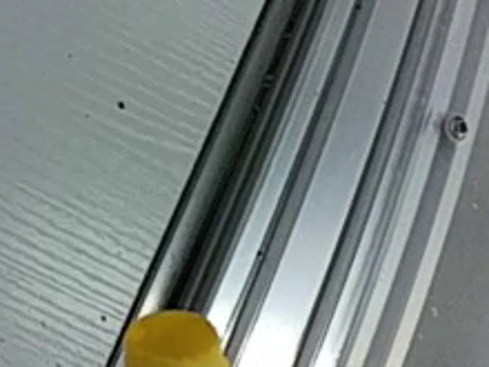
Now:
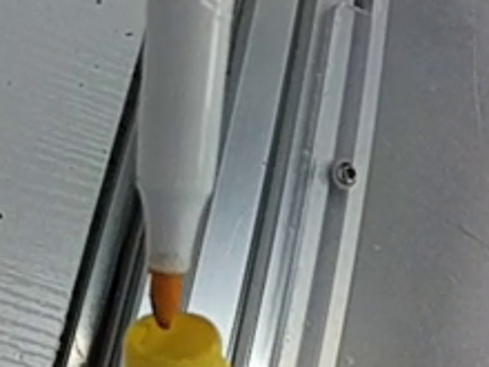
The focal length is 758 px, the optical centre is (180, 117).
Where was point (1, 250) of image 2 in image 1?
[118, 139]
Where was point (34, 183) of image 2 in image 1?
[161, 79]
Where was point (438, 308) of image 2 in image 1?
out of view
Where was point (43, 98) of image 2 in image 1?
out of view
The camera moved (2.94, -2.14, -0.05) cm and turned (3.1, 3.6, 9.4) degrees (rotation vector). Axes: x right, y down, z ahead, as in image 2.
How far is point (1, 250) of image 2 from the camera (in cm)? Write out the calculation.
Match in image 1: (118, 139)
Lens distortion: too large to triangulate
Estimated depth ≈ 27.1 cm
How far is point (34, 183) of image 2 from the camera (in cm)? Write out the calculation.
Match in image 1: (161, 79)
Lens distortion: small
Without the rotation = (161, 79) rotated by (-3.1, -3.6, -9.4) degrees = (111, 127)
Shift in x = 111 - 34 = 77 px
Pixels from centre = 111 - 180 = -69 px
Depth = (focal length × move right - pixels from centre × move ahead) / shift = (758 × 2.94 - (-69) × (-0.05)) / 77 = (2228.52 - 3.45) / 77 = 2225.07 / 77 = 28.9 cm
